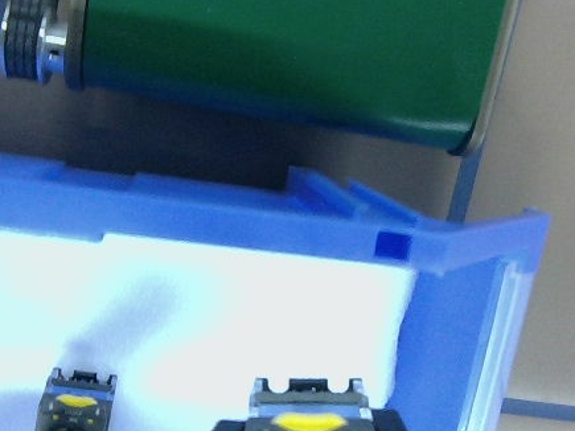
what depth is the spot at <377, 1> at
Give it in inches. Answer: 9.0 in or so.
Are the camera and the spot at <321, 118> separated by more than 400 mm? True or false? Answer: False.
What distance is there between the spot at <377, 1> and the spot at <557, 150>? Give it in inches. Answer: About 6.1 in apart.
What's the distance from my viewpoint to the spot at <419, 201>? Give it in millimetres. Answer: It's 322 mm away.
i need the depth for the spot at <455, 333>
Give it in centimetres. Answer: Around 27.4 cm.
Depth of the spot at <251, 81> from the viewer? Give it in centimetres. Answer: 22.7 cm.
